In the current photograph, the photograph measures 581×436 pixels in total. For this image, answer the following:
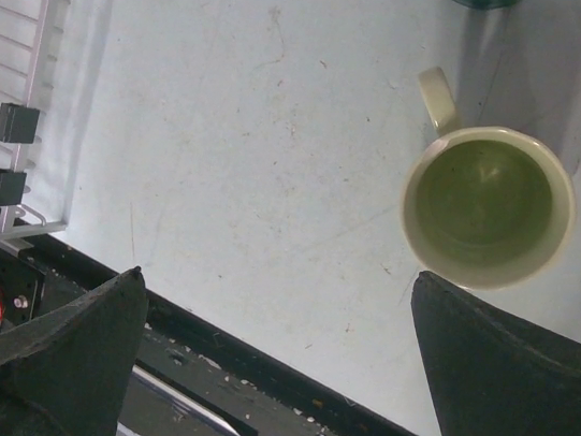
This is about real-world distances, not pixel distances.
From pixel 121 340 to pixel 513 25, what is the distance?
308 mm

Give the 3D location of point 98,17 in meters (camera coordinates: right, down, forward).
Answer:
(-0.175, -0.182, 0.418)

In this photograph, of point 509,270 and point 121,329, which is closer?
point 121,329

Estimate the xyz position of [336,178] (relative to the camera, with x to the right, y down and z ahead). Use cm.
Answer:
(3.6, -3.0, 36.1)

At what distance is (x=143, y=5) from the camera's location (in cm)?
40.0

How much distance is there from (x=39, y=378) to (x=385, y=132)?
301 millimetres

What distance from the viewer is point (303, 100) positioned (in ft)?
1.19

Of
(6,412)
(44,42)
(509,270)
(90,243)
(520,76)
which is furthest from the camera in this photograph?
(90,243)

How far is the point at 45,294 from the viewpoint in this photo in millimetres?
487

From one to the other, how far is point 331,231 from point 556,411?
29.8 cm

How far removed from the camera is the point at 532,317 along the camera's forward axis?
1.067 feet

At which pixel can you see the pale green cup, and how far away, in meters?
[488, 205], 0.321 meters

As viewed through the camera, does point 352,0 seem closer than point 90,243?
Yes

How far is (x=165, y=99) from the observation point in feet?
1.33

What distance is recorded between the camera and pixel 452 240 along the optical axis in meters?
0.33

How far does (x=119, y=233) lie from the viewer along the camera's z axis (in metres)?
0.44

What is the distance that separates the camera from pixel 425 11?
1.058 feet

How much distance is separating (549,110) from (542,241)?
0.10 m
